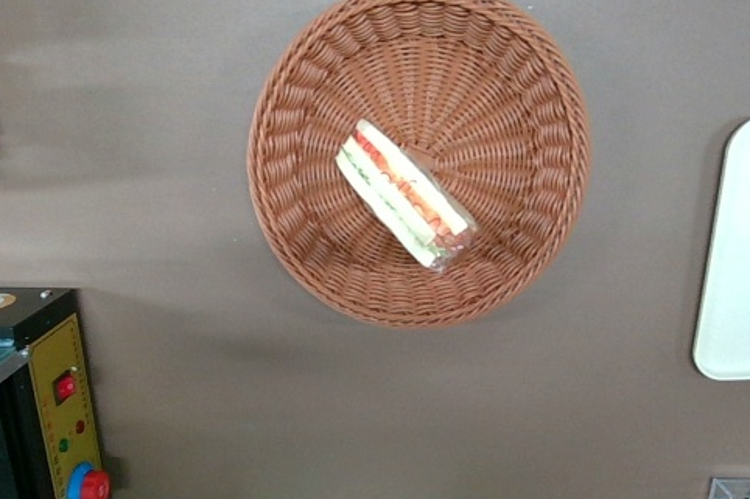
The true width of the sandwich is 54 millimeters.
